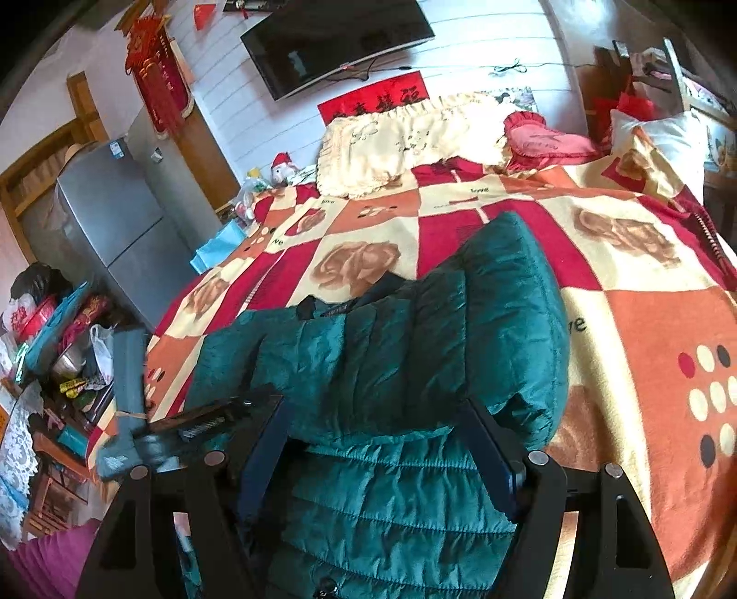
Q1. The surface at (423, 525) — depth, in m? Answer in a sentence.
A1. In this image, the depth of the surface at (423, 525) is roughly 0.155 m.

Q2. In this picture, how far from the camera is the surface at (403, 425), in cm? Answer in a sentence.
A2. From where the picture was taken, the surface at (403, 425) is about 17.9 cm away.

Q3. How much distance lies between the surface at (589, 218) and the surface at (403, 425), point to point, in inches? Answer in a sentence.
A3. Measured in 3D, the distance from the surface at (589, 218) to the surface at (403, 425) is 17.5 in.

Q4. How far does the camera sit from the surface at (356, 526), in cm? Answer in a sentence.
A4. Seen from the camera, the surface at (356, 526) lies at a depth of 16.8 cm.

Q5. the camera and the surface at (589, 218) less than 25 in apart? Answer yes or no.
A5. yes

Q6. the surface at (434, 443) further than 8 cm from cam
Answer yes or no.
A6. yes

